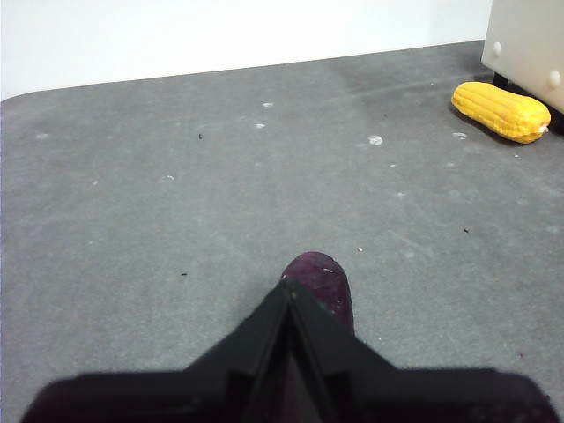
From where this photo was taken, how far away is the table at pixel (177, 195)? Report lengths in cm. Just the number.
38.5

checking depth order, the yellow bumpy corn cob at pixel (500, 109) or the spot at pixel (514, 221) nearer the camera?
spot at pixel (514, 221)

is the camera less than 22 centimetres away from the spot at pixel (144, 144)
No.

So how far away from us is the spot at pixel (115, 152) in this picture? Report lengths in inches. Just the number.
18.5

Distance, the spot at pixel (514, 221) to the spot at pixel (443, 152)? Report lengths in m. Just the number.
0.121

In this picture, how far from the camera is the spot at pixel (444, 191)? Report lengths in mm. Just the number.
359

